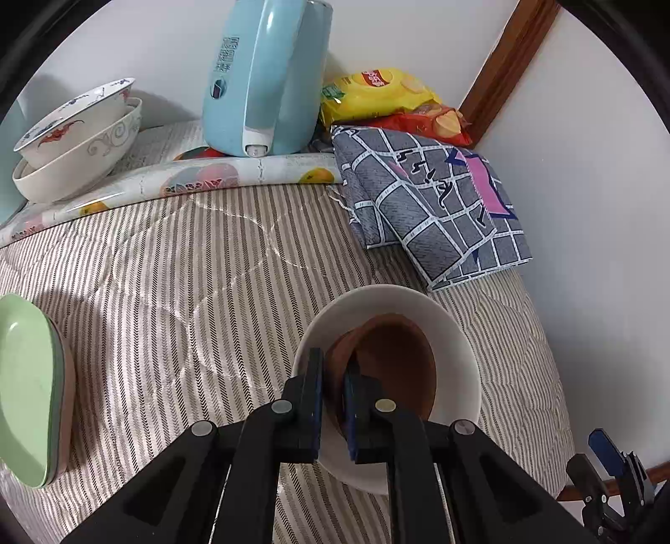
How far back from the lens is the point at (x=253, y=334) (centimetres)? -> 17.8
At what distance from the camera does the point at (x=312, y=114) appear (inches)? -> 9.8
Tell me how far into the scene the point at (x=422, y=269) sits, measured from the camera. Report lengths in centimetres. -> 20.4
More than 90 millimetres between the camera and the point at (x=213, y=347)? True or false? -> True.
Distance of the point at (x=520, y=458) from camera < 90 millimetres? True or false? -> False.
